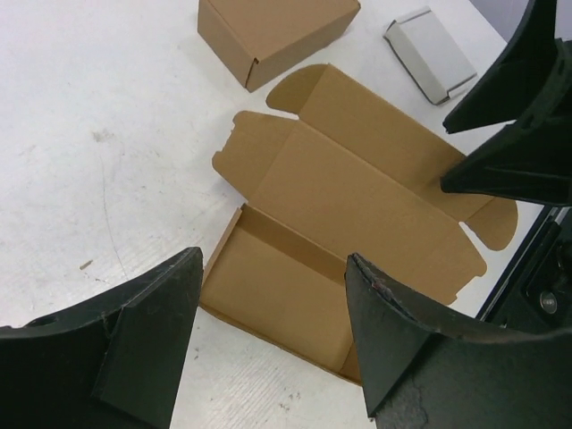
Estimate how far from the lens the spot at pixel column 318, row 272 is.
A: 150 mm
B: 240 mm
C: 94 mm
D: 383 mm
Answer: D
Looking at this photo, would you say the spot at pixel column 292, row 203 is nearer to the camera than the spot at pixel column 498, row 71?
A: No
B: Yes
Answer: A
What depth would a depth sensor at the camera report for the spot at pixel column 130, row 231?
A: 719 mm
B: 160 mm
C: 340 mm
Answer: C
The spot at pixel column 87, row 377 or the spot at pixel column 155, row 25, farther from camera?
A: the spot at pixel column 87, row 377
B: the spot at pixel column 155, row 25
Answer: B
How far off is the spot at pixel column 522, row 305 from whoever took this picture?
A: 460 mm
B: 70 mm
C: 246 mm
D: 131 mm
Answer: A
How far are the spot at pixel column 130, row 231 and the spot at pixel column 498, row 71 from each other?
A: 1812 mm
B: 340 mm
C: 1038 mm
D: 594 mm
Answer: B
The spot at pixel column 87, row 377 from the spot at pixel column 318, row 272, distance?
A: 628 mm
B: 327 mm
C: 1207 mm
Answer: B
